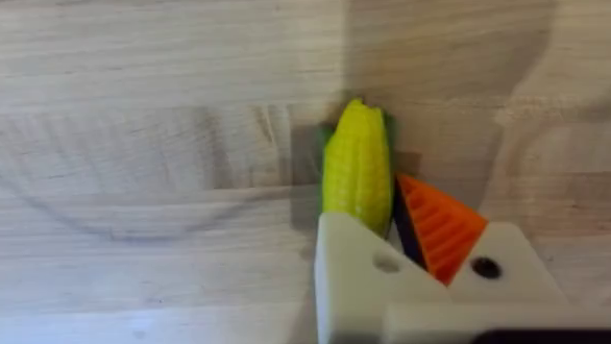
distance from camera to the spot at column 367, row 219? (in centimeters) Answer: About 18.5 cm.
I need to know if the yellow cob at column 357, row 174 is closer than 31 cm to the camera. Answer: Yes.
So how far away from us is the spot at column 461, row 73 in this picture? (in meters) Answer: About 0.174 m.
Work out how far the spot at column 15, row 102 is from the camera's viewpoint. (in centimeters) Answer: About 17.0 cm.
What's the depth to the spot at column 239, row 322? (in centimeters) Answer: About 25.6 cm.
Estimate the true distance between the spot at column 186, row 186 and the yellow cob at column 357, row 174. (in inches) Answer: About 3.5 in.
